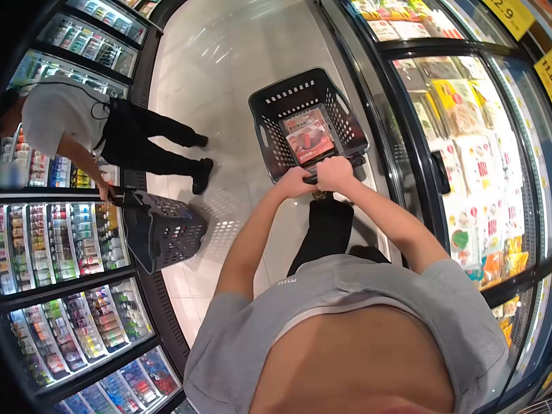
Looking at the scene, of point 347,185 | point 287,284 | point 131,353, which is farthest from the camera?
point 131,353

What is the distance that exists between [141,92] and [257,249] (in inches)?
80.55

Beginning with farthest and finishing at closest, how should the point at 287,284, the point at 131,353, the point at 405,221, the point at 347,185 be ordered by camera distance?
the point at 131,353 > the point at 347,185 > the point at 405,221 > the point at 287,284

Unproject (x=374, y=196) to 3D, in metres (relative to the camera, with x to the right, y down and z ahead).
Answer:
(0.199, -0.024, 0.398)

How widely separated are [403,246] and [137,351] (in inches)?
73.39

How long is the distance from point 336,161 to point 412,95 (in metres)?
0.733

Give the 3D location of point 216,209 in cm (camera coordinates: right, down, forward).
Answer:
(-43.2, 1.6, 150.3)

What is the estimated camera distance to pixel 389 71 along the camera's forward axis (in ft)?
1.447

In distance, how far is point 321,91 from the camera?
997 millimetres

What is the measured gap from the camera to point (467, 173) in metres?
0.508

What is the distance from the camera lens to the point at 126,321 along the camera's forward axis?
1262mm

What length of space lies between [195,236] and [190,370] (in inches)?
51.00

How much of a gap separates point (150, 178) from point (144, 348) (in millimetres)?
1428

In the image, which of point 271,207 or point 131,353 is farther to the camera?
point 131,353

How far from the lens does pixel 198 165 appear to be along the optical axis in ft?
4.866

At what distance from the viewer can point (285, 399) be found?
4.69 inches

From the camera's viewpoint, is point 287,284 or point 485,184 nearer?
point 287,284

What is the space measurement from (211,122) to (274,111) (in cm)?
60.2

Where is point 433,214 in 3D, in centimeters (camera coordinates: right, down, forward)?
(38.1, 1.5, 41.1)

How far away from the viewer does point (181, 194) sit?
1601 mm

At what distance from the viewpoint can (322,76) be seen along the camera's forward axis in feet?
2.770

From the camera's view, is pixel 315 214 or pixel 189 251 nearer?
pixel 315 214

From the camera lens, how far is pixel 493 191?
1.513 ft
